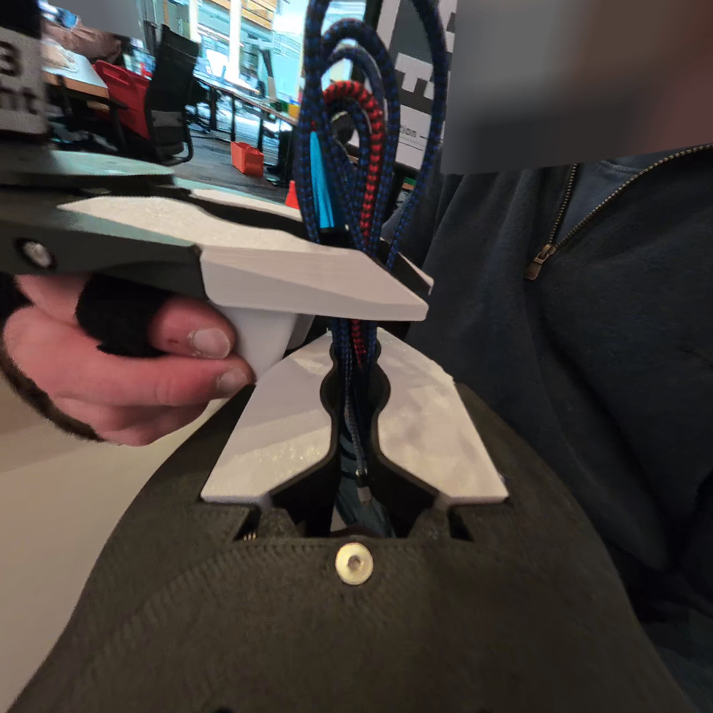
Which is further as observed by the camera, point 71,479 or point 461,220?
point 461,220

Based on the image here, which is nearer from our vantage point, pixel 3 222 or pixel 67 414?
pixel 3 222

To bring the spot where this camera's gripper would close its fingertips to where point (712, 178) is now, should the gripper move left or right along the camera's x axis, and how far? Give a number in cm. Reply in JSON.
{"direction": "right", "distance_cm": 21.8}

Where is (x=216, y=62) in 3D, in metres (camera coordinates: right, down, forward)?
(-2.288, -4.805, 4.896)

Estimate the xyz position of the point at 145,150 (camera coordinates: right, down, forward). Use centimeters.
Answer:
(-127.4, -124.5, 180.5)

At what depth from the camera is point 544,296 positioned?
0.25 meters

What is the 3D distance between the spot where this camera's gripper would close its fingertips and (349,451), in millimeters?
205

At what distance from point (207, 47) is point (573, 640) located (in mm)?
7357

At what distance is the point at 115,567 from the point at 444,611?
2.18 inches

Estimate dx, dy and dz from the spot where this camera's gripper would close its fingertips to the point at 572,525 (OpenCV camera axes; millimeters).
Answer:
(42, 43, -85)

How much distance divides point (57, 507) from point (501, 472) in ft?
0.96

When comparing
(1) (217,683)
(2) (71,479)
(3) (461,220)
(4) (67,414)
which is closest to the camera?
(1) (217,683)

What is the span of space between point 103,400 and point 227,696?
0.10m

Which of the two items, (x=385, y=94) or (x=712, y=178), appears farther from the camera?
(x=712, y=178)

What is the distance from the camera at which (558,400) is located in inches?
9.00

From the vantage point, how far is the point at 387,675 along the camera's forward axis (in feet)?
0.13

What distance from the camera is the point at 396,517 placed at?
0.538 ft

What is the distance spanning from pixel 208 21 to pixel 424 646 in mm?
7564

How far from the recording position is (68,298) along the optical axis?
0.09 m

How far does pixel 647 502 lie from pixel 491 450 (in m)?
0.22

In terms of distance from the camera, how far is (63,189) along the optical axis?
3.48 inches

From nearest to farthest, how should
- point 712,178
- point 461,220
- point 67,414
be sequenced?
point 67,414 → point 712,178 → point 461,220

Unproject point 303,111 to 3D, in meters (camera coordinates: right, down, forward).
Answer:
(-0.013, -0.059, 0.072)

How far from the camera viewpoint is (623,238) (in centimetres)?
21.3

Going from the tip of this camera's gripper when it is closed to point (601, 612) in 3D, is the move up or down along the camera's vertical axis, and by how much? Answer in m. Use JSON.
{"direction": "down", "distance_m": 0.050}

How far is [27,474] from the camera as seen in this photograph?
21.9 centimetres

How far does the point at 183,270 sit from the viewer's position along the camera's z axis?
0.08 metres
